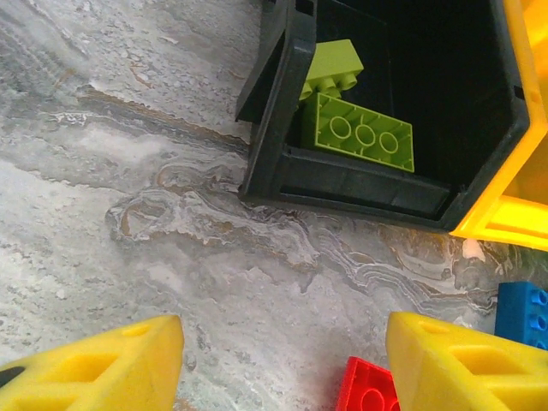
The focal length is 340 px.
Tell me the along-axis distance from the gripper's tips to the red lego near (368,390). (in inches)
1.2 in
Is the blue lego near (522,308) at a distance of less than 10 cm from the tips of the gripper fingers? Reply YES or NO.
NO
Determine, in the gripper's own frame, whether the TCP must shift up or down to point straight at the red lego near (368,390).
down
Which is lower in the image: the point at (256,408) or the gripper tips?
the point at (256,408)
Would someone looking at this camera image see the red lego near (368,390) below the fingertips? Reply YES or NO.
YES
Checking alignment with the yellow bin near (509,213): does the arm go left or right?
right
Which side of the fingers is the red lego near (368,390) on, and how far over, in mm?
right 39 mm
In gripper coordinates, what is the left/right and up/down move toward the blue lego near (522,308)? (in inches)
right 6.0 in, down 3.0 in
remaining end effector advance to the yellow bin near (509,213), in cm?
10.0 cm
